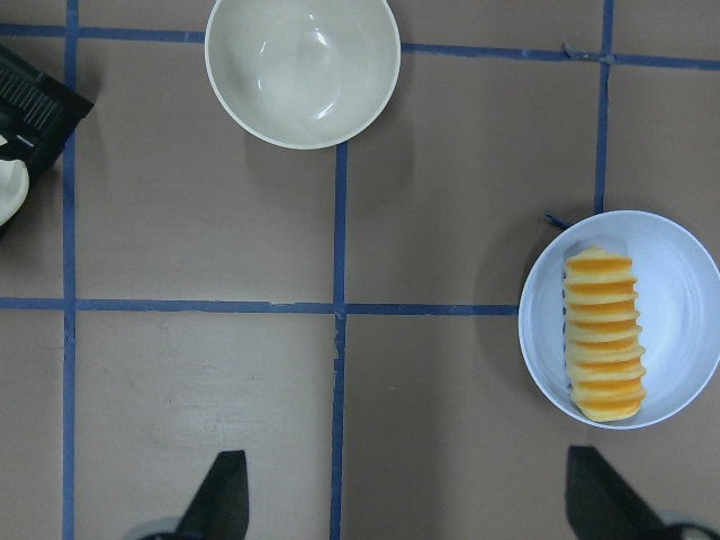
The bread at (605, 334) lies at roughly 45.0 cm from the camera.
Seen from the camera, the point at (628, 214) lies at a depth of 47.0 cm.
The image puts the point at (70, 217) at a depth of 46.2 cm.
